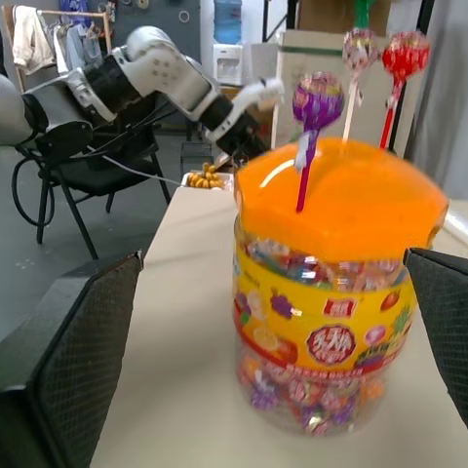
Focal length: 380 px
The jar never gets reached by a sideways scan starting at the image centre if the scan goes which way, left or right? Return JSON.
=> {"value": "left"}
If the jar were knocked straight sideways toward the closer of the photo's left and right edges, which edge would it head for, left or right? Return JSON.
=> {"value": "right"}
